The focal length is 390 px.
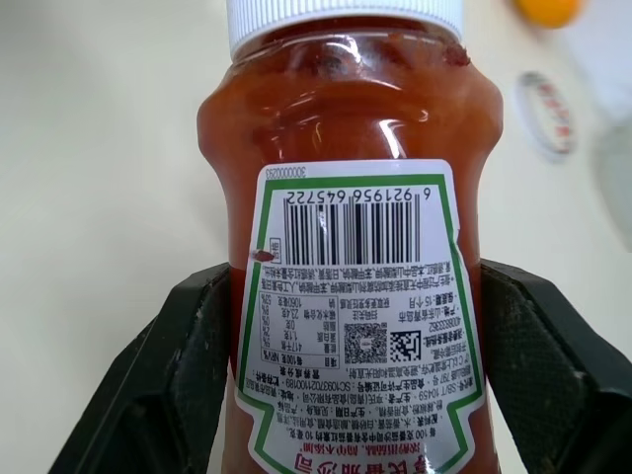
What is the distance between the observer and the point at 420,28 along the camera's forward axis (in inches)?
2.77

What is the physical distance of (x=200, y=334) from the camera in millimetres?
71

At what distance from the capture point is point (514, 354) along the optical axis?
0.238ft

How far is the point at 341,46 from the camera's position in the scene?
67mm

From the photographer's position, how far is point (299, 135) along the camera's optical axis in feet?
0.222

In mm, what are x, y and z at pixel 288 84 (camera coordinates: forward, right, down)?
(68, -4, -27)

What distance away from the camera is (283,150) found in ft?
0.226

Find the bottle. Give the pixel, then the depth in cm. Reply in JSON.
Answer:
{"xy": [351, 248], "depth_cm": 6.7}

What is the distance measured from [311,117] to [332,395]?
0.161 ft

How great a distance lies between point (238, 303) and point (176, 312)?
0.013 meters

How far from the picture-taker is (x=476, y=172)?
0.250 ft

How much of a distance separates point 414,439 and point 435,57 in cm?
6.9

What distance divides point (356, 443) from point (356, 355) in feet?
0.053

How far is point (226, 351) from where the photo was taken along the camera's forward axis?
0.084 meters

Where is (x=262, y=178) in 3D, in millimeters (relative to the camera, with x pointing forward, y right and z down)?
(71, -9, -11)
